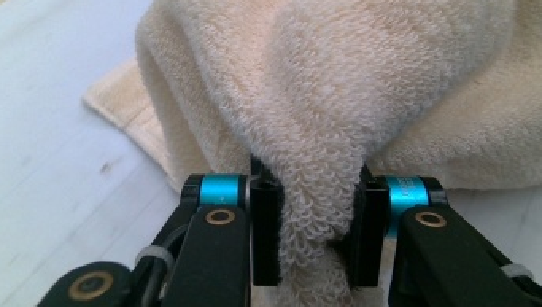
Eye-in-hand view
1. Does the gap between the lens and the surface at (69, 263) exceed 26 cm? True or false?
False.
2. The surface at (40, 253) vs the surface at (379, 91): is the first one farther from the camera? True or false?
True.
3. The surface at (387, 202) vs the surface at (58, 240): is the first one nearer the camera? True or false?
True.
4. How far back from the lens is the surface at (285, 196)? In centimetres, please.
Approximately 8.2 cm.
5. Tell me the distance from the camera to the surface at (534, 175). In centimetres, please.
Approximately 15.3 cm.
